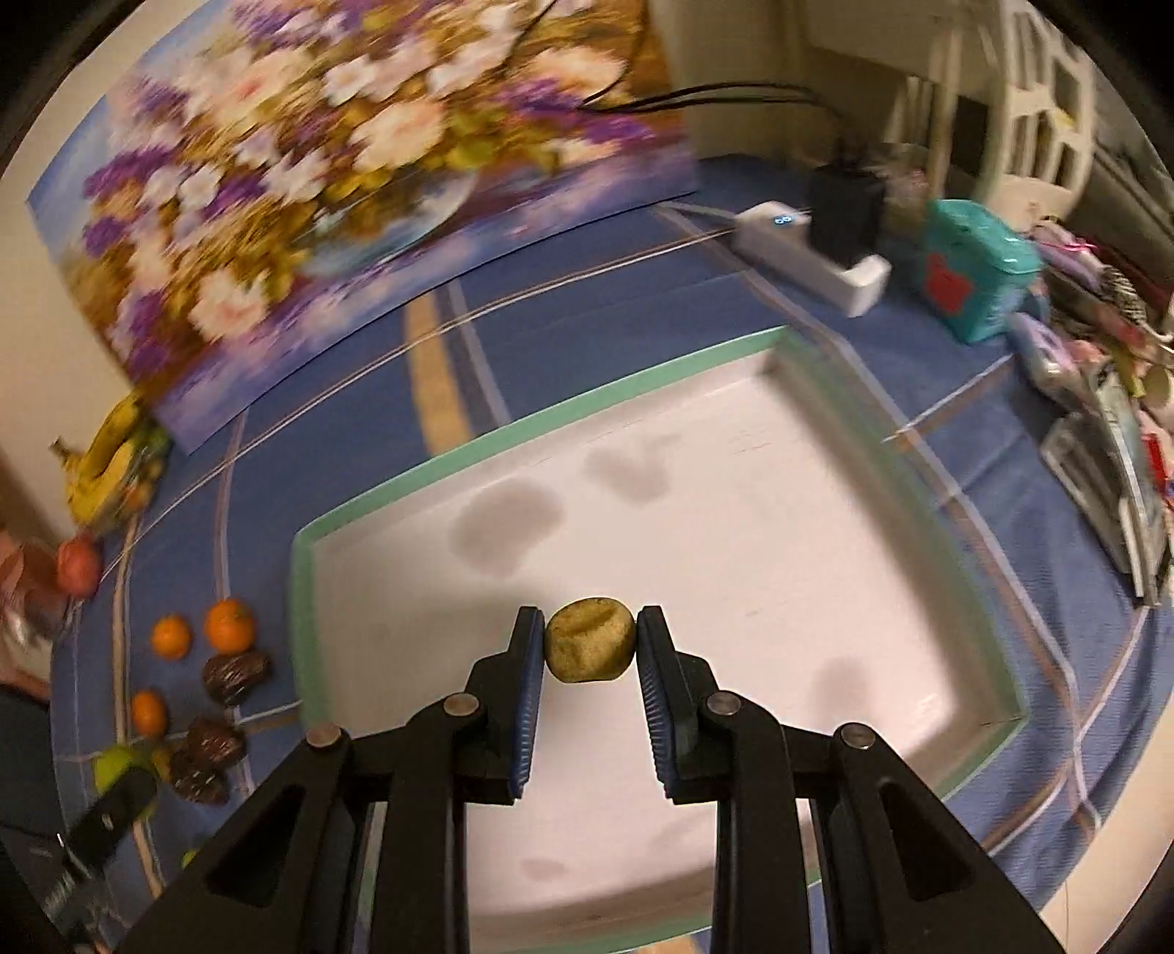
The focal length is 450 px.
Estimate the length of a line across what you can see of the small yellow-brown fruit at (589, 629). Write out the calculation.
Actual span: about 2.2 cm
Edge pixels: (589, 597), (589, 682)
Span in pixels = 682 - 597 = 85 px
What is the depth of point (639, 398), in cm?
22.2
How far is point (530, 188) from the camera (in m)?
0.306
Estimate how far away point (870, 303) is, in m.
0.242
